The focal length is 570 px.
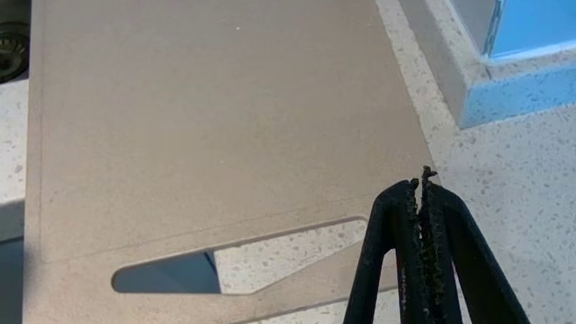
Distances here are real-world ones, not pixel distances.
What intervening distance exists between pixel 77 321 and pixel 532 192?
0.274m

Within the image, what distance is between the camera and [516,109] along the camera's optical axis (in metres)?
0.359

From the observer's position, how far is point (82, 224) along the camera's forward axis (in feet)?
1.168

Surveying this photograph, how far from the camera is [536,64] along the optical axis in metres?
0.333

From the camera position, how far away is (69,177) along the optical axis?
377 millimetres

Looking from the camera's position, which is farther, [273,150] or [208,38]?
[208,38]

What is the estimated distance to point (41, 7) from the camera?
1.528 feet

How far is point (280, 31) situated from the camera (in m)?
0.423

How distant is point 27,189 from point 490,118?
0.297 m

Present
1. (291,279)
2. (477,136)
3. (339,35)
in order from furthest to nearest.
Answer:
(339,35) > (477,136) > (291,279)

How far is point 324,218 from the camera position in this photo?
1.105ft

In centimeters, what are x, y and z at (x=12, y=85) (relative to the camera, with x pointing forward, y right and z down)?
(43.2, -19.1, -5.2)

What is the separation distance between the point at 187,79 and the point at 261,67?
51 millimetres

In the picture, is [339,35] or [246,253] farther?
[339,35]

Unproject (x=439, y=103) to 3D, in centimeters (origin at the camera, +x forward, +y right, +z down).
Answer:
(37.5, 10.2, -3.9)

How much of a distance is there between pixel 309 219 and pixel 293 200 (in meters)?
0.017

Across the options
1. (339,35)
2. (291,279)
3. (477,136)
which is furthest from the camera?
(339,35)

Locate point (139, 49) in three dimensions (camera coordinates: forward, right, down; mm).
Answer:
(430, -104, -78)

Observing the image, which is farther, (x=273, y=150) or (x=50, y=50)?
(x=50, y=50)

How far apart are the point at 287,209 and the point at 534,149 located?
16.3cm

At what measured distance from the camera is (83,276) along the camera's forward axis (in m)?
0.334

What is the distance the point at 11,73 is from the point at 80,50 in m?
0.367

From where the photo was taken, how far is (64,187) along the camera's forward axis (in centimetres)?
37.3
